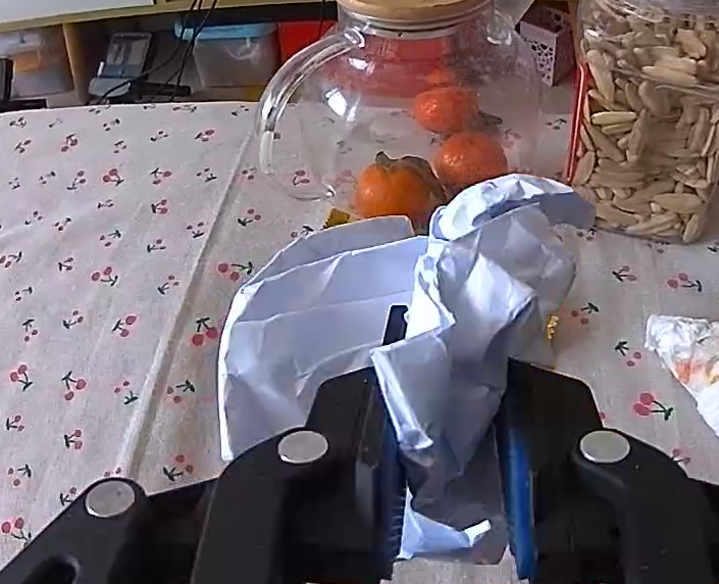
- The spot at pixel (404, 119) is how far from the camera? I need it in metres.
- approx. 0.304 metres
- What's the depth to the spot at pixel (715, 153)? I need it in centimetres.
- approx. 27.3 centimetres
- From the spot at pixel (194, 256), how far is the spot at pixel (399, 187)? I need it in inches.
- approx. 4.8 inches
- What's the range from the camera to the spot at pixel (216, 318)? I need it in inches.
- approx. 12.6 inches
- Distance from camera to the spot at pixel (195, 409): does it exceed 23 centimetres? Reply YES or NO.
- YES
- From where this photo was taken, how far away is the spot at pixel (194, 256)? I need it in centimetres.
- approx. 34.5 centimetres
